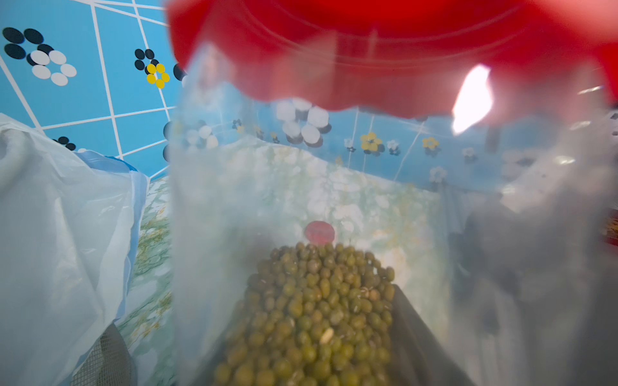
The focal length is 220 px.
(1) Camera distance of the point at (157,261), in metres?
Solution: 0.381 metres.
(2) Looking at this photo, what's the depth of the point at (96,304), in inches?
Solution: 5.8 inches.
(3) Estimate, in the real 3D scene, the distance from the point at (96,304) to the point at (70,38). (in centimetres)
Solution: 50.9 centimetres.
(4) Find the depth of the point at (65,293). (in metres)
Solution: 0.136 metres.
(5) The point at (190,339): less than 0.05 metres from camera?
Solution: No.
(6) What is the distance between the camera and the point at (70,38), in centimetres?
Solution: 39.5 centimetres.
